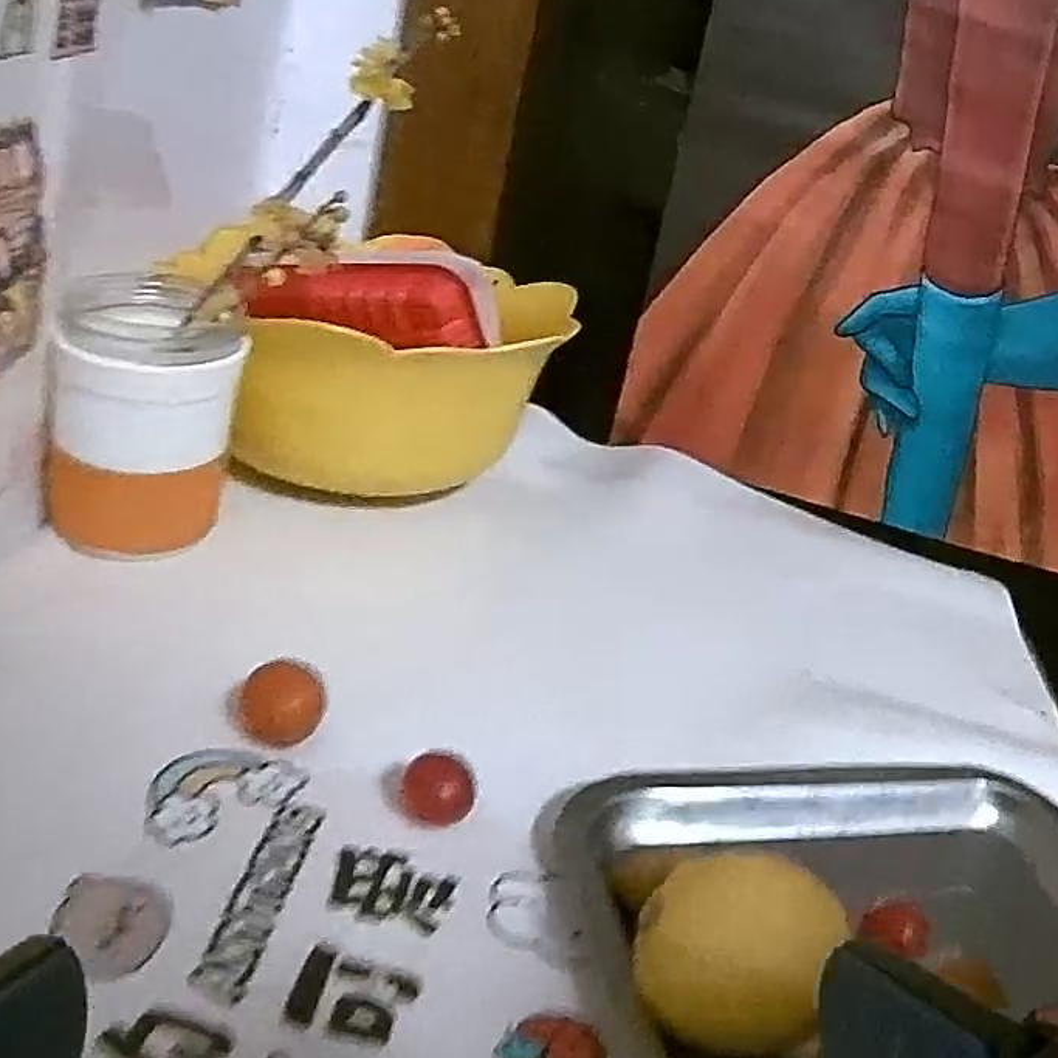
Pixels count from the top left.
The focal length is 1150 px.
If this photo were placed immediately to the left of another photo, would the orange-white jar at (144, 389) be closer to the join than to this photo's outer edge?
no
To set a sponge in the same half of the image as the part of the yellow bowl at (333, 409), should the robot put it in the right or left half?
left
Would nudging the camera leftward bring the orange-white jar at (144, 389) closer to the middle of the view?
yes
